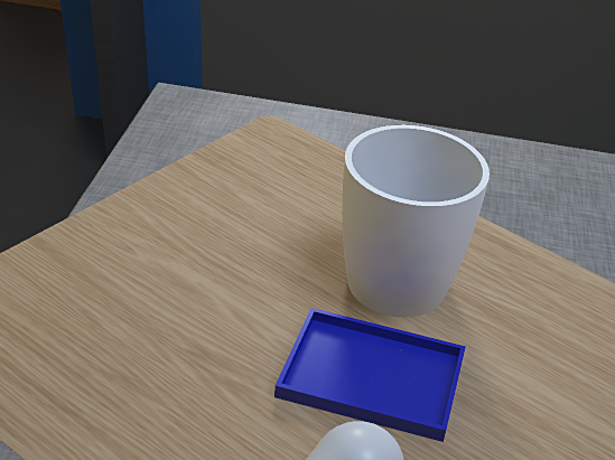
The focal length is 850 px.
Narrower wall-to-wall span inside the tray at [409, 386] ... 2.8 in
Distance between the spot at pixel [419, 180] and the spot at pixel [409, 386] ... 6.4 in
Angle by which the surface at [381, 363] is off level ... 0°
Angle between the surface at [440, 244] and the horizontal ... 86°
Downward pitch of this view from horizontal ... 38°
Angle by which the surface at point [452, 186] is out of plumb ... 4°
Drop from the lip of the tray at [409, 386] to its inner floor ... 0.3 in
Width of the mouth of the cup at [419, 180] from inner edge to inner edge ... 3.6 in
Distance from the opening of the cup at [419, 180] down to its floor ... 4.2 in
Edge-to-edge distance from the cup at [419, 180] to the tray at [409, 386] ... 0.8 in
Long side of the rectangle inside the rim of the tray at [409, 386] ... 4.2 in
